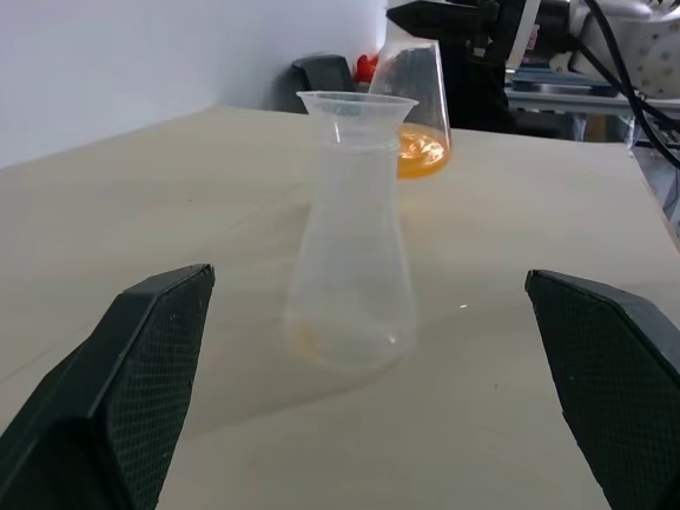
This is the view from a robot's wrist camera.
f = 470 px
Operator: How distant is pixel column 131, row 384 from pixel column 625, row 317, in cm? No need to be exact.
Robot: It's about 7 centimetres.
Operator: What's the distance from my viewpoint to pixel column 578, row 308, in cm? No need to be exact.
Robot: It's about 8 centimetres away.
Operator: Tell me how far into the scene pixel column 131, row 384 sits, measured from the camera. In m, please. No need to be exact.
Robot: About 0.06 metres.
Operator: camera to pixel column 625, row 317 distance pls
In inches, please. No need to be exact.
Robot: 3 inches from the camera.
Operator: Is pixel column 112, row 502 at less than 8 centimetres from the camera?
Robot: yes
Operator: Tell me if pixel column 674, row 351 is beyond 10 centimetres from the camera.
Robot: no
